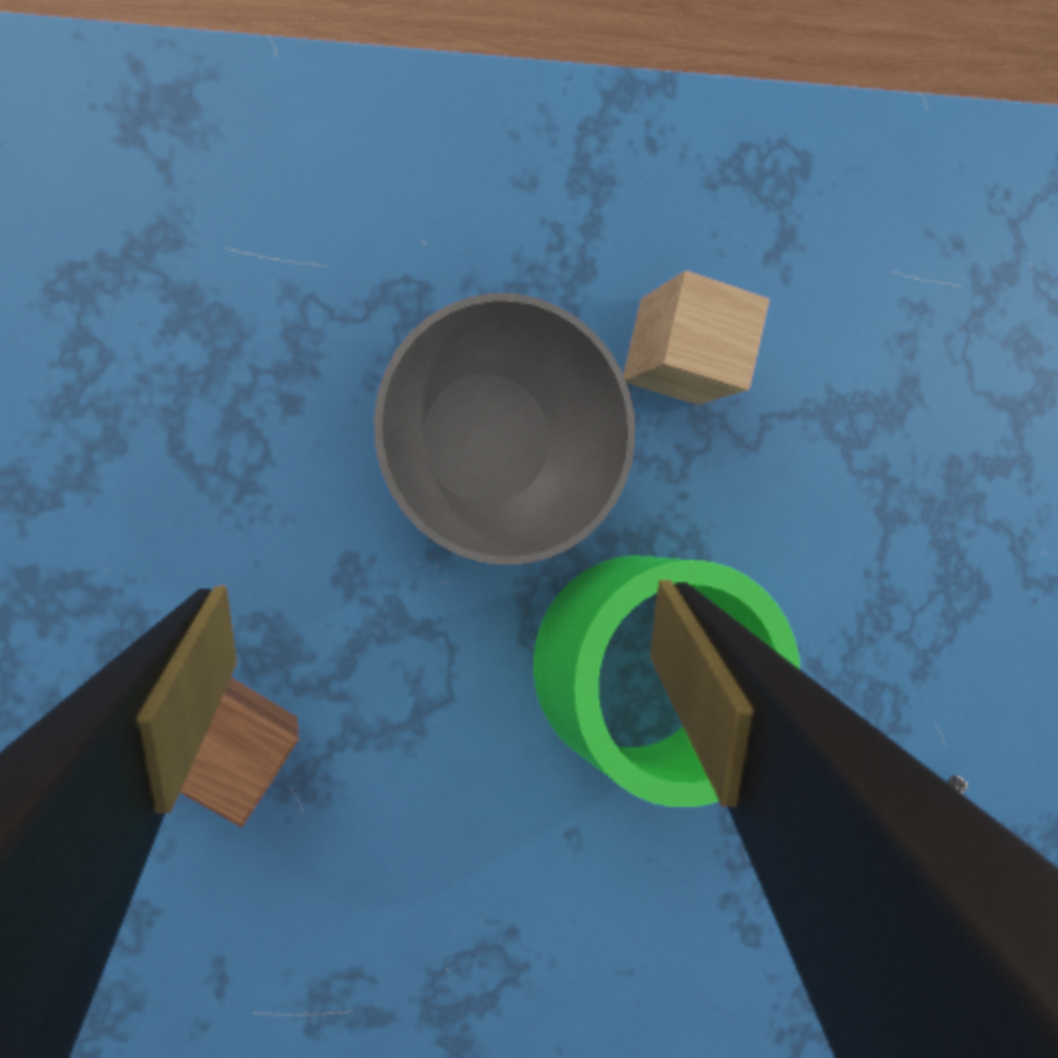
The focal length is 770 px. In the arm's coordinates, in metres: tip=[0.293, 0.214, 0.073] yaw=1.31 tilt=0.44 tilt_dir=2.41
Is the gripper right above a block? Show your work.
Block: at (695, 340)
Going straight down, the gripper lands at: (356, 571)
Gap right in the image ≈ 0.132 m
Gap up in the image ≈ 0.090 m
Image right, in the arm's axes = (cos(yaw), sin(yaw)) = (cos(1.31), sin(1.31)) = (0.258, 0.966)
Image up, in the arm's axes = (-sin(yaw), cos(yaw)) = (-0.966, 0.258)
Move = gap right × image right + gap up × image up = 0.132 × (0.258, 0.966) + 0.090 × (-0.966, 0.258) = (-0.053, 0.151) m
New position = tip + move = (0.293, 0.214) + (-0.053, 0.151) = (0.240, 0.365) m
Distance to move = √((-0.053)² + 0.151²) = 0.160 m
Lined up (within 0.02 m)? 0.160 ≥ 0.02, so no
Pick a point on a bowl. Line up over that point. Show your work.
Bowl: at (503, 428)
Going straight down, the gripper lands at: (356, 571)
Gap right in the image ≈ 0.063 m
Gap up in the image ≈ 0.059 m
Image right, in the arm's axes = (cos(yaw), sin(yaw)) = (cos(1.31), sin(1.31)) = (0.258, 0.966)
Image up, in the arm's axes = (-sin(yaw), cos(yaw)) = (-0.966, 0.258)
Move = gap right × image right + gap up × image up = 0.063 × (0.258, 0.966) + 0.059 × (-0.966, 0.258) = (-0.041, 0.076) m
New position = tip + move = (0.293, 0.214) + (-0.041, 0.076) = (0.252, 0.290) m
Distance to move = √((-0.041)² + 0.076²) = 0.086 m
Already lined up (within 0.02 m)? 0.086 ≥ 0.02, so no
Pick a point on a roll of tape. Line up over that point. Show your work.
Roll of tape: at (580, 651)
Going straight down, the gripper lands at: (356, 571)
Gap right in the image ≈ 0.078 m
Gap up in the image ≈ -0.029 m
Image right, in the arm's axes = (cos(yaw), sin(yaw)) = (cos(1.31), sin(1.31)) = (0.258, 0.966)
Image up, in the arm's axes = (-sin(yaw), cos(yaw)) = (-0.966, 0.258)
Move = gap right × image right + gap up × image up = 0.078 × (0.258, 0.966) + (-0.029) × (-0.966, 0.258) = (0.048, 0.068) m
New position = tip + move = (0.293, 0.214) + (0.048, 0.068) = (0.341, 0.282) m
Distance to move = √(0.048² + 0.068²) = 0.083 m
Already lined up (within 0.02 m)? 0.083 ≥ 0.02, so no
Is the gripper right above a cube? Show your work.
Cube: at (241, 752)
Going straight down, the gripper lands at: (356, 571)
Gap right in the image ≈ -0.045 m
Gap up in the image ≈ -0.061 m
Image right, in the arm's axes = (cos(yaw), sin(yaw)) = (cos(1.31), sin(1.31)) = (0.258, 0.966)
Image up, in the arm's axes = (-sin(yaw), cos(yaw)) = (-0.966, 0.258)
Move = gap right × image right + gap up × image up = -0.045 × (0.258, 0.966) + (-0.061) × (-0.966, 0.258) = (0.047, -0.059) m
New position = tip + move = (0.293, 0.214) + (0.047, -0.059) = (0.340, 0.155) m
Distance to move = √(0.047² + (-0.059)²) = 0.075 m
Lined up (within 0.02 m)? 0.075 ≥ 0.02, so no
